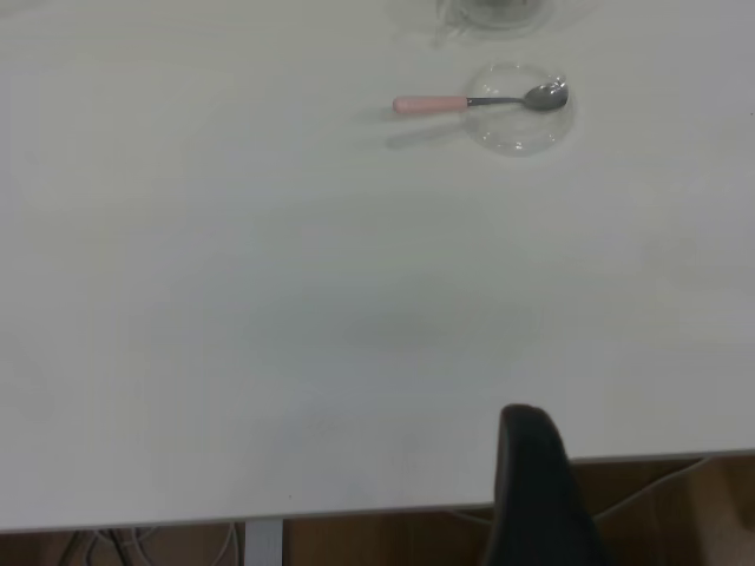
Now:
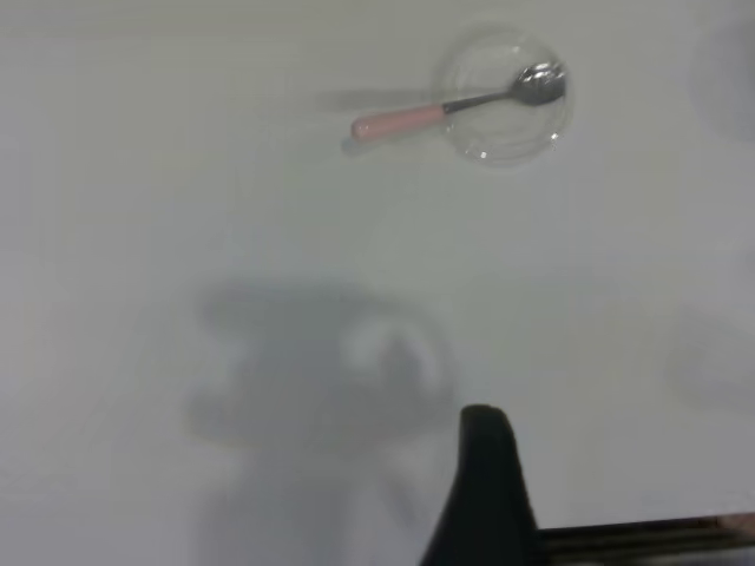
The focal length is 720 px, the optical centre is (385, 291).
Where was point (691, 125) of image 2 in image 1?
[679, 127]
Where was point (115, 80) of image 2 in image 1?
[206, 97]
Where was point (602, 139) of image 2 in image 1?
[602, 136]
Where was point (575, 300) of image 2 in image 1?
[590, 256]
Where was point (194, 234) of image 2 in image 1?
[256, 200]
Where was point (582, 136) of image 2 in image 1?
[585, 134]
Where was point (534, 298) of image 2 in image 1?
[552, 254]
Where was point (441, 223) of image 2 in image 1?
[466, 196]
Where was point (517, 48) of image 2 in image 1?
[526, 76]
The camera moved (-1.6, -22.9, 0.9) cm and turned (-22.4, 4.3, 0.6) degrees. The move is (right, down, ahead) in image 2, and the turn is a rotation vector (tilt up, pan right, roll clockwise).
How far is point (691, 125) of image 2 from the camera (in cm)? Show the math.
Match in image 1: (679, 127)
Lens distortion: small
Corrected for the turn = (679, 127) rotated by (22.4, -4.3, -0.6) degrees = (663, -210)
Parallax in y = -210 - 125 = -335 px
Pixels from centre = -210 - 291 = -501 px
Depth = (focal length * move down - pixels from centre * move ahead) / parallax = (720 * (-22.9) - (-501) * 0.9) / (-335) = (-16488 - (-450.9)) / (-335) = -16037.1 / (-335) = 47.9 cm
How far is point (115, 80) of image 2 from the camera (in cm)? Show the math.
Match in image 1: (206, 97)
Lens distortion: small
Corrected for the turn = (206, 97) rotated by (22.4, -4.3, -0.6) degrees = (96, -269)
Parallax in y = -269 - 80 = -349 px
Pixels from centre = -269 - 291 = -560 px
Depth = (focal length * move down - pixels from centre * move ahead) / parallax = (720 * (-22.9) - (-560) * 0.9) / (-349) = (-16488 - (-504)) / (-349) = -15984 / (-349) = 45.8 cm
